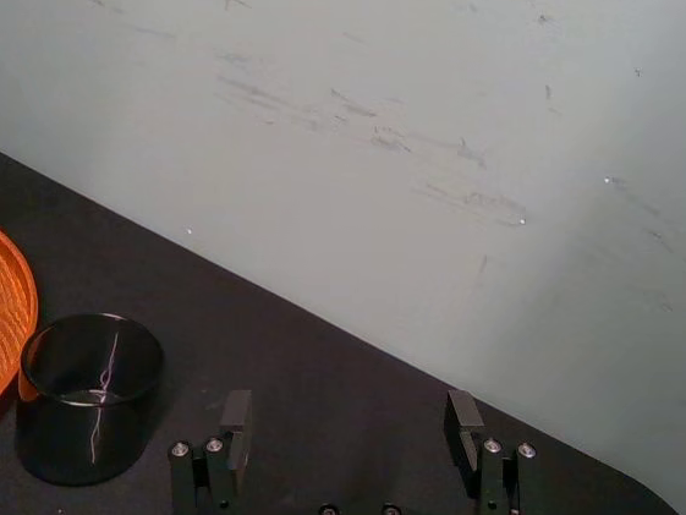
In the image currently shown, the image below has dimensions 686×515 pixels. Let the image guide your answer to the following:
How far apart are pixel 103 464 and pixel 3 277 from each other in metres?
0.18

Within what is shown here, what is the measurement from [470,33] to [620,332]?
24.7 centimetres

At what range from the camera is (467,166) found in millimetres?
362

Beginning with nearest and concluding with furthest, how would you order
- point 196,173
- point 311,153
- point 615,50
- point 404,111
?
point 615,50 < point 404,111 < point 311,153 < point 196,173

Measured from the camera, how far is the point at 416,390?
39.7 centimetres

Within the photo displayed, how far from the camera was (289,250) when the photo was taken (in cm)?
42.9

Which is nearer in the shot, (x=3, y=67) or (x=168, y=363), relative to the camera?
(x=168, y=363)

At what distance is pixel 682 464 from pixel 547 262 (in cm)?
20.2

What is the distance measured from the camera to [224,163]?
0.42 meters

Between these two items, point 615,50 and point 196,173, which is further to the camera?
point 196,173

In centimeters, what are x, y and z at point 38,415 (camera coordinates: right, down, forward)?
(-13.8, 7.2, 21.4)

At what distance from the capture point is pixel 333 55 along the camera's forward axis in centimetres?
36.4

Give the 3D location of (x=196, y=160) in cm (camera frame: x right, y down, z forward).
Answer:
(-13.1, -8.7, 42.8)

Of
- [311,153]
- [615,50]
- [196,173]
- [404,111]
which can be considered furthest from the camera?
[196,173]

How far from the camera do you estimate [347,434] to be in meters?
0.33

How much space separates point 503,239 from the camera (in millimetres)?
371

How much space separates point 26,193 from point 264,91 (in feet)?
0.82

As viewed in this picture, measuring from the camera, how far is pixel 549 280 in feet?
1.22

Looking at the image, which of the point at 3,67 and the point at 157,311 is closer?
the point at 157,311

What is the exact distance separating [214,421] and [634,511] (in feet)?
1.05

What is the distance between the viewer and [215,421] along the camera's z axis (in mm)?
298

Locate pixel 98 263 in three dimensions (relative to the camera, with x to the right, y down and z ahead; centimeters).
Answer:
(-20.2, 0.5, 39.1)

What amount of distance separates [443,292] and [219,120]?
0.782 ft
